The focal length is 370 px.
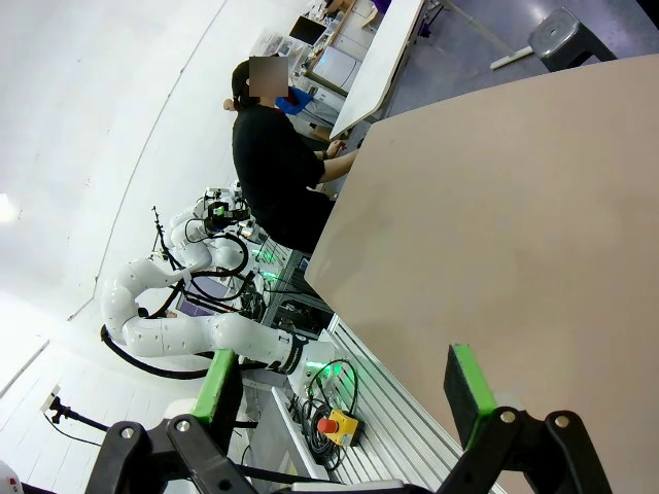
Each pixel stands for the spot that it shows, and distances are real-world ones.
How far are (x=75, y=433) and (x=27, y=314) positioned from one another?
207.3 centimetres

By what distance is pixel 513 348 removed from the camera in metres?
0.430

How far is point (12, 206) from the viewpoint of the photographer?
378.2 cm

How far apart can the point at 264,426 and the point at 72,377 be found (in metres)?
2.746

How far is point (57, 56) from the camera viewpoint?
360.0 cm

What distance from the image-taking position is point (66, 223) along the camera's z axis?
4207 millimetres

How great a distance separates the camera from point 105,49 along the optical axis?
3.867 m

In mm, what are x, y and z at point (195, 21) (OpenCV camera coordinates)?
(-1885, -3202, 4232)

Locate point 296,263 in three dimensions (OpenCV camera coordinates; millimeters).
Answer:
(-208, 63, 2176)

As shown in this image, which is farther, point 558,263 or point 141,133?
point 141,133

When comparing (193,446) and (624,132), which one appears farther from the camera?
(624,132)

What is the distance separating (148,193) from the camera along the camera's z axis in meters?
4.628

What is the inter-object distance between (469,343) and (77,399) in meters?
3.399

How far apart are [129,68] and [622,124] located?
5351 millimetres

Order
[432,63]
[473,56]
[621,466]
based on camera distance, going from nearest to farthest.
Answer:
[621,466], [473,56], [432,63]

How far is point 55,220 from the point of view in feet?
13.546

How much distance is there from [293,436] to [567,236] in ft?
3.111

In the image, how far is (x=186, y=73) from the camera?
442.4cm

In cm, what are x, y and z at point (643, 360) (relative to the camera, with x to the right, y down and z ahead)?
(30.6, 10.6, 26.4)

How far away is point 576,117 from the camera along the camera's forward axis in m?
0.445

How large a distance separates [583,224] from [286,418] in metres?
1.058

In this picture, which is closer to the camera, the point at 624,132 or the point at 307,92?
the point at 624,132

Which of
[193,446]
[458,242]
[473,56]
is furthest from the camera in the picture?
[473,56]
